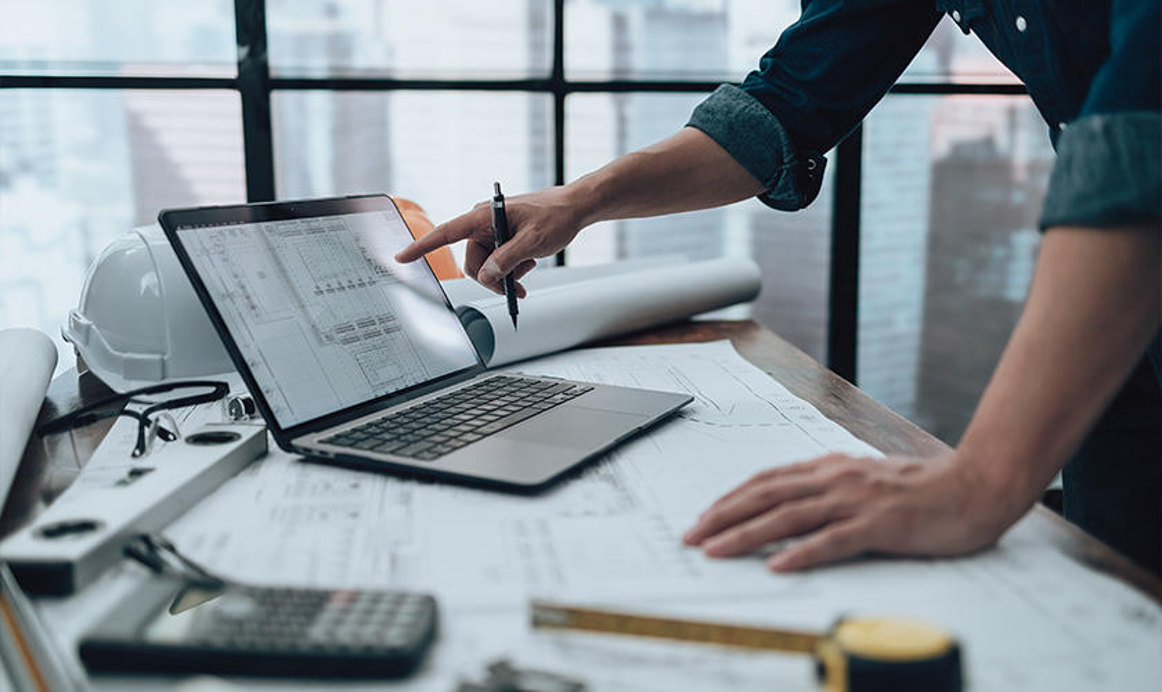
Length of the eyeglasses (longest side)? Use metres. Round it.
0.14 meters
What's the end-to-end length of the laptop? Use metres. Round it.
0.35 meters
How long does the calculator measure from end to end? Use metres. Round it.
0.17 meters
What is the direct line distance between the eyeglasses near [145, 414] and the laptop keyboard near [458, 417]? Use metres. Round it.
0.21 meters
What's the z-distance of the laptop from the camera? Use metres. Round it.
1.07 meters
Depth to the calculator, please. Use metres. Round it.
0.72 meters
